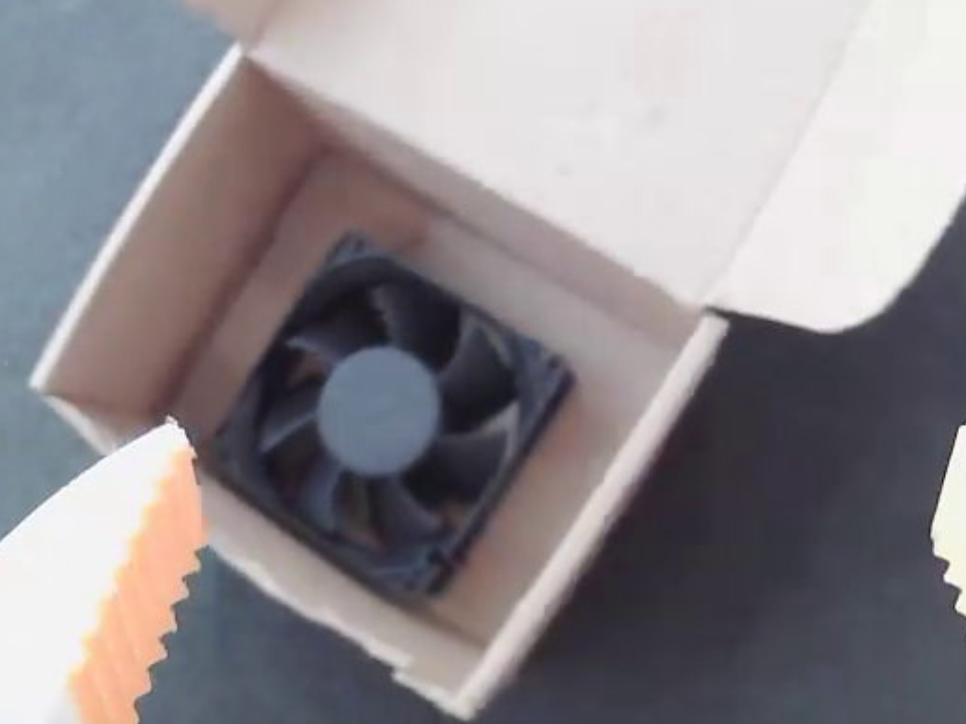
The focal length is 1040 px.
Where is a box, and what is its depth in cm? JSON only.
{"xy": [510, 202], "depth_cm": 28.4}
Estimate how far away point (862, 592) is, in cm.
33.3
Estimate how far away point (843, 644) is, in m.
0.33
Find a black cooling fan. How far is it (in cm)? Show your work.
Position in the image: (390, 413)
Edge pixels: (306, 541), (457, 299)
Size in the image = √((457 - 306)² + (541 - 299)²) = 285 px
Real size ≈ 9.9 cm
Depth = focal length × real size / size in the image = 1040 × 9.9 / 285 = 36.1 cm
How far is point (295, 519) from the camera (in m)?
0.34
